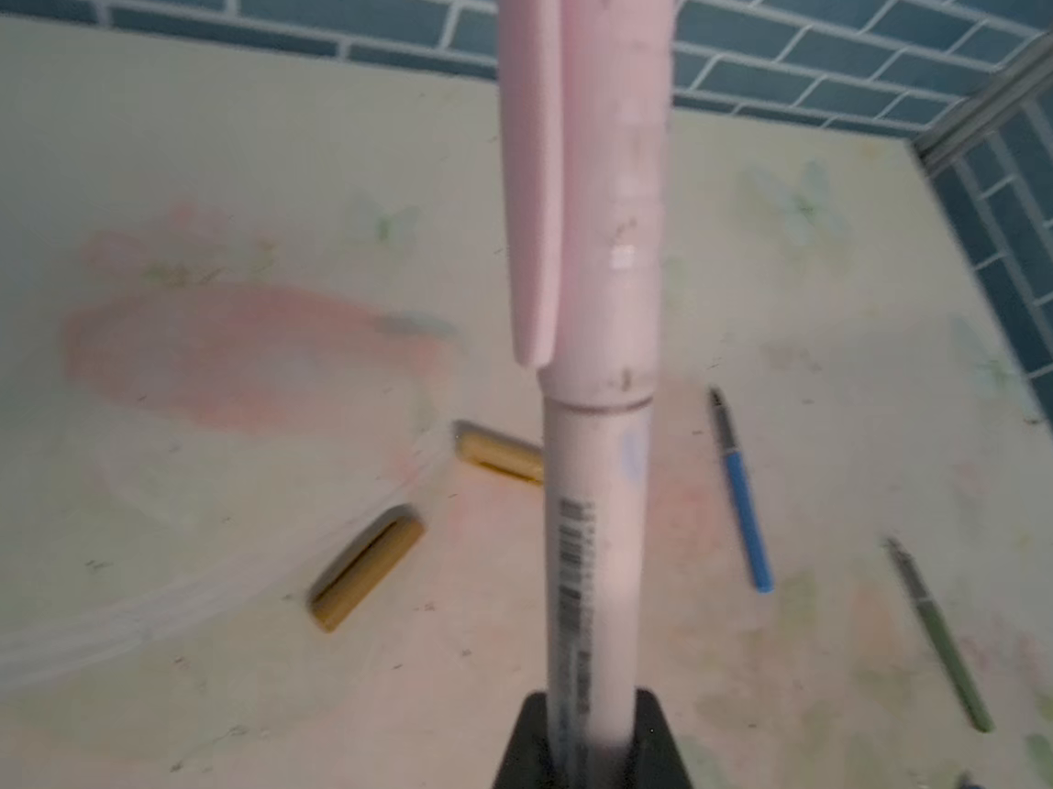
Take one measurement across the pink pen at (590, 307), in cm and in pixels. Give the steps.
Actual size ≈ 1.4 cm
Edges: (512, 305), (658, 310)
Apparent size = √((658 - 512)² + (310 - 305)²) = 146 px
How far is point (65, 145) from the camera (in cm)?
29.9
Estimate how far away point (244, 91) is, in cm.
34.9
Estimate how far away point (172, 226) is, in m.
0.305
